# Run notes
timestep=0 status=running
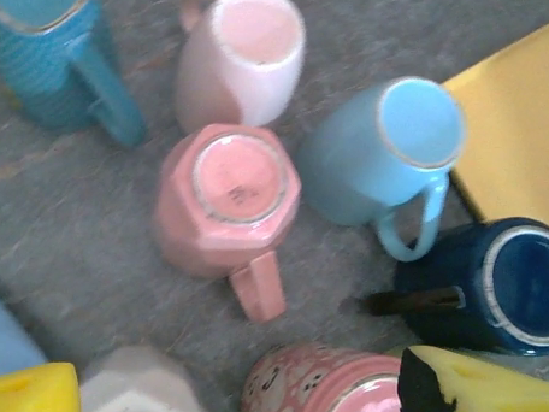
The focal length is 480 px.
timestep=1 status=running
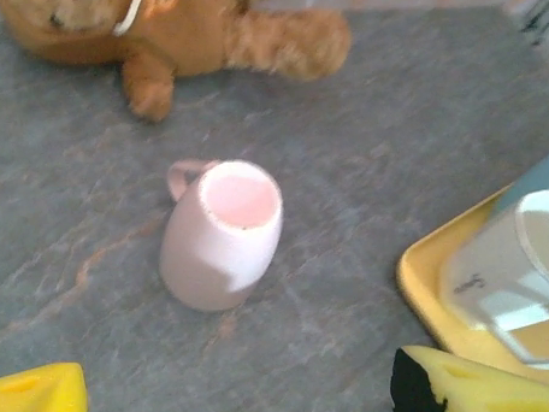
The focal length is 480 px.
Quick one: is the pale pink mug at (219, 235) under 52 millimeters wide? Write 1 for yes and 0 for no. 0
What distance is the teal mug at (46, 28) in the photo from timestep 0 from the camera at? 236 millimeters.
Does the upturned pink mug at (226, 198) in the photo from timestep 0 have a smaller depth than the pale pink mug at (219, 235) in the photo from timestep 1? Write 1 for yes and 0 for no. 1
